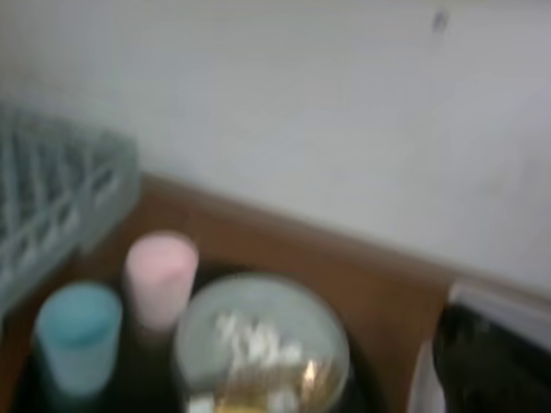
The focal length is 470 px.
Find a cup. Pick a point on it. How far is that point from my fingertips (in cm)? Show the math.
Where the fingertips would meet: pixel (208, 324), depth ~ 9.5 cm
Cup: pixel (76, 327), depth ~ 46.8 cm
Ahead = object depth - fingertip depth = 46.8 - 9.5 = 37.3 cm
Right of the fingertips ~ -13.2 cm
Down from the fingertips ~ 14.0 cm
Total distance = sqrt(ahead**2 + right**2 + down**2) = sqrt(37.3**2 + (-13.2)**2 + 14.0**2) = 42.0 cm
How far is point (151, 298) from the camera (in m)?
0.501
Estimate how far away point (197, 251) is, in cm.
66.4
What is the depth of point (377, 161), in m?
0.653
